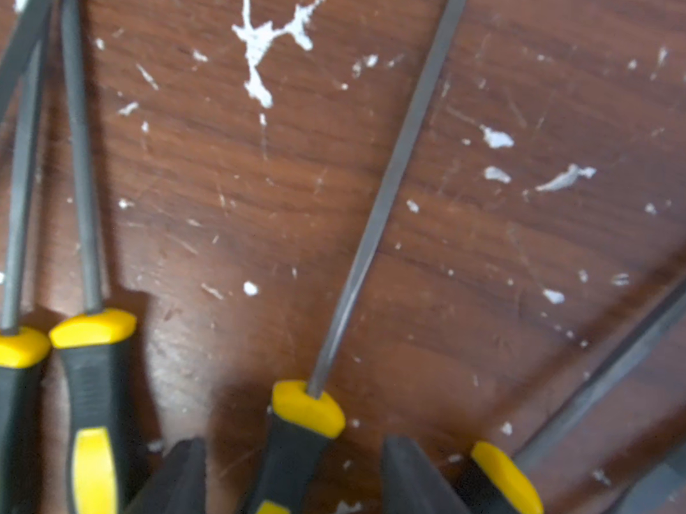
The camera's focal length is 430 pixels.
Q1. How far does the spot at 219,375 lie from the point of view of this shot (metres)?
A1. The camera is 0.107 m from the spot at 219,375.

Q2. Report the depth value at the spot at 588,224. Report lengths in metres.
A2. Its depth is about 0.118 m.

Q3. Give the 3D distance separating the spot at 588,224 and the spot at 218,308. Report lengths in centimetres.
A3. Approximately 9.3 cm.

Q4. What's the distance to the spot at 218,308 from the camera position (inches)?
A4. Looks like 4.2 in.

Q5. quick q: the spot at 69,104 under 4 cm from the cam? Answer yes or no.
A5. No

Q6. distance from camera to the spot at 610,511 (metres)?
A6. It's 0.124 m away.

